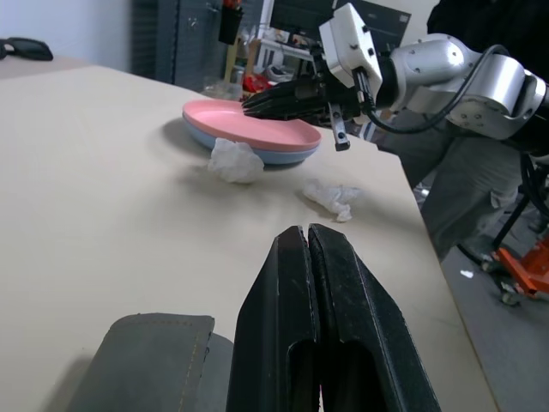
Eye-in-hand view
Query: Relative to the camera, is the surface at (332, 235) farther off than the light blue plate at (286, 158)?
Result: no
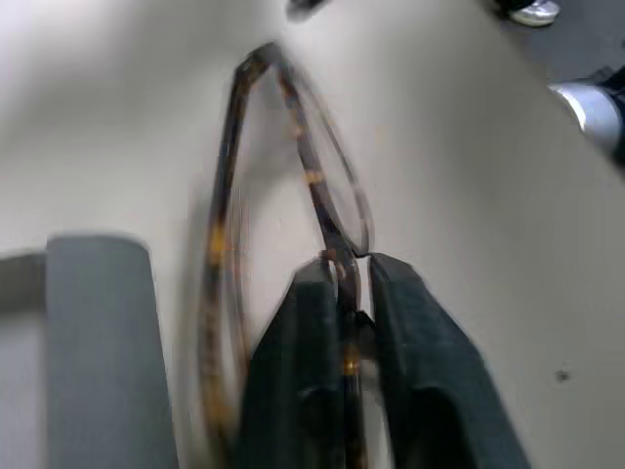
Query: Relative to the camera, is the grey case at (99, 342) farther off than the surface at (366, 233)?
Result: no
